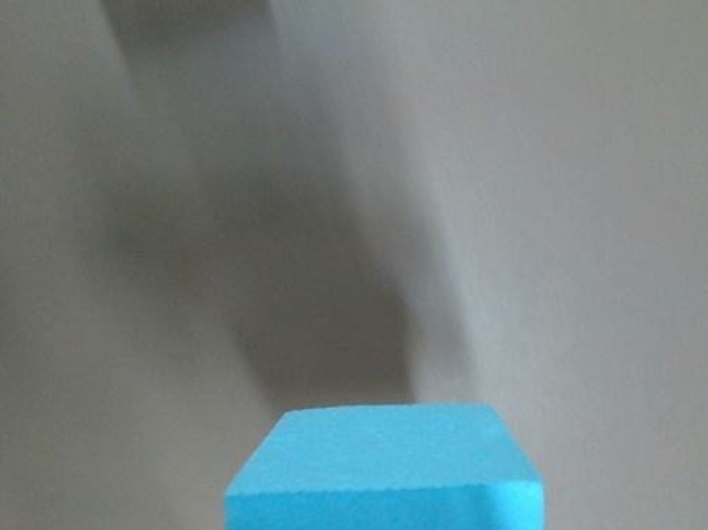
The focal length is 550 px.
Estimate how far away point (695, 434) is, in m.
0.268
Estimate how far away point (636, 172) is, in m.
0.249
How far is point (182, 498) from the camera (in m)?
0.242
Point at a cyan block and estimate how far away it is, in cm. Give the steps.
Location: (387, 523)
Opposite edges: (226, 526), (542, 526)
Size in the image = 542 - 226 = 316 px
Real size ≈ 5.7 cm
Distance = focal length · real size / size in the image = 550 · 5.7 / 316 = 9.9 cm
